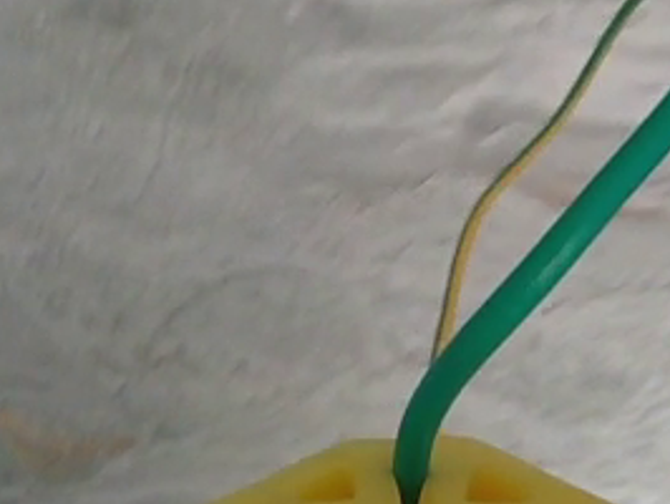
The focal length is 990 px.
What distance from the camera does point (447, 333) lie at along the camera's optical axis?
162 mm

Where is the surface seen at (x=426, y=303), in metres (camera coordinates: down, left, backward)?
(0.008, -0.015, -0.162)

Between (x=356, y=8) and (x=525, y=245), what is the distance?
0.049 meters

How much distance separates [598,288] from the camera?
0.165m

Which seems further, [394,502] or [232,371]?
[232,371]

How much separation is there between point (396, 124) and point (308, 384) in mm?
44

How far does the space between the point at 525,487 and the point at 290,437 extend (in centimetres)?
8.0

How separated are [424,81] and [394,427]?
56 mm

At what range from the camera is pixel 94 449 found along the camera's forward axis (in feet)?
0.508

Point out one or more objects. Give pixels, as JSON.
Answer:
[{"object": "thin yellow cable", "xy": [583, 89]}]

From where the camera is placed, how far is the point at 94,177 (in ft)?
0.516

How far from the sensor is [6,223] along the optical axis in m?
0.155

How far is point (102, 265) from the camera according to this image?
6.16 inches

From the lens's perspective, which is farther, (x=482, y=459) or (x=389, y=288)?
(x=389, y=288)

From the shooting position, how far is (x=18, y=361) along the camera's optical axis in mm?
154

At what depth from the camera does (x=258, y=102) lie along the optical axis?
6.33 inches

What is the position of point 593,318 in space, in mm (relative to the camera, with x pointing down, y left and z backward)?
(11, -43, -165)

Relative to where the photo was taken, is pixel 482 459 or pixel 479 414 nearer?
pixel 482 459
